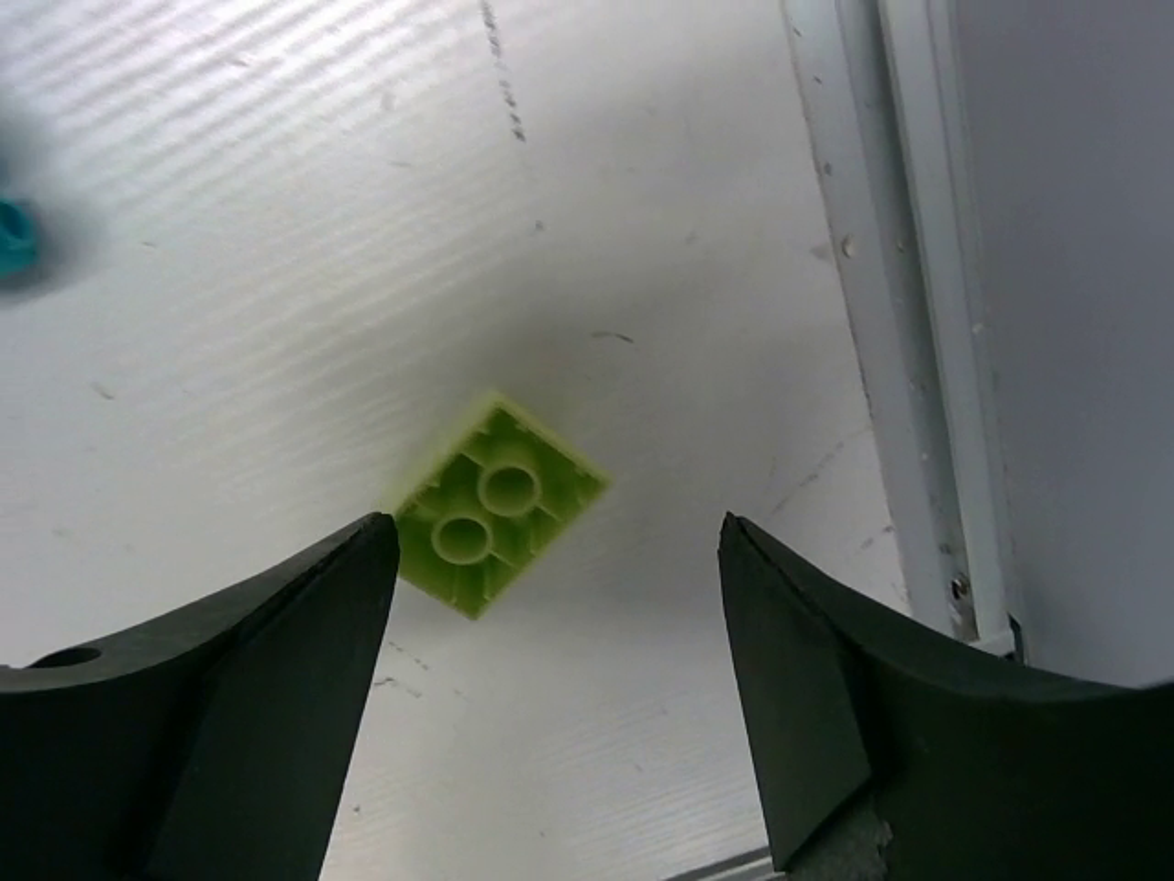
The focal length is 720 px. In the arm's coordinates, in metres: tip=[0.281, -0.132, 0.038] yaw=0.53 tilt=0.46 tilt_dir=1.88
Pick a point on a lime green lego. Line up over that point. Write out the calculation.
Lime green lego: pixel (507, 487)
Where the gripper would land: (554, 510)
Gap right in the image ≈ -0.010 m
Gap up in the image ≈ 0.006 m
Image right, in the arm's axes = (cos(yaw), sin(yaw)) = (cos(0.53), sin(0.53)) = (0.863, 0.506)
Image up, in the arm's axes = (-sin(yaw), cos(yaw)) = (-0.506, 0.863)
Move = gap right × image right + gap up × image up = -0.010 × (0.863, 0.506) + 0.006 × (-0.506, 0.863) = (-0.012, 0.000) m
Target = tip + move = (0.281, -0.132) + (-0.012, 0.000) = (0.269, -0.132) m
Distance to move = √((-0.012)² + 0.000²) = 0.012 m
Lined up before the move (within 0.02 m)? 0.012 < 0.02, so yes
